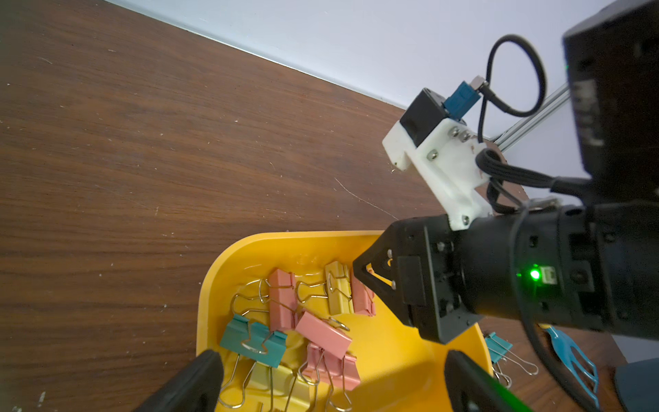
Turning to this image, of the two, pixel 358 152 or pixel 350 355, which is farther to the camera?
pixel 358 152

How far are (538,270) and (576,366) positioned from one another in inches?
16.61

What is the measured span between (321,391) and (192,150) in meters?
0.28

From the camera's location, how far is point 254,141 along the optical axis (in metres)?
0.32

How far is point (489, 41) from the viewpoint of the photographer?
1.476ft

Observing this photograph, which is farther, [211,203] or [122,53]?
[122,53]

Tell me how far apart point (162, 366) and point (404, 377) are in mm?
225

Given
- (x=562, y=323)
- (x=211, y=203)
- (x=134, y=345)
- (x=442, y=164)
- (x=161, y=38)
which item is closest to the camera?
(x=562, y=323)

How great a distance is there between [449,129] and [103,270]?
283 mm

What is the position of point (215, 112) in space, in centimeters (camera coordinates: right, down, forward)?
(-15.5, -13.9, 31.3)

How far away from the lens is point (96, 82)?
266 mm

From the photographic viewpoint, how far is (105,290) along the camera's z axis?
0.19 metres

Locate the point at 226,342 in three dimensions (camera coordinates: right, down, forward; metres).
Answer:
(-0.083, 0.090, 0.186)

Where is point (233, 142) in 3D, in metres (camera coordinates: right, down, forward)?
(-0.126, -0.096, 0.302)

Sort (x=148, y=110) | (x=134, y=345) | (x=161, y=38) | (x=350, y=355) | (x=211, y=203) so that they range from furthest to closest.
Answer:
(x=161, y=38) > (x=148, y=110) > (x=211, y=203) > (x=350, y=355) > (x=134, y=345)

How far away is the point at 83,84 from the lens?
259mm

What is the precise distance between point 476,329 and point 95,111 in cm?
45.1

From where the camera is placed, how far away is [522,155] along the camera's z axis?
0.62m

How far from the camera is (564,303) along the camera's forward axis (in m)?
0.10

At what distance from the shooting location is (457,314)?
0.435 ft

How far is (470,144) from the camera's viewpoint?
146 mm

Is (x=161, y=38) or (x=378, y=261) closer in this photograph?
(x=378, y=261)

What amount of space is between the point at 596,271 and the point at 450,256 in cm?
5.7
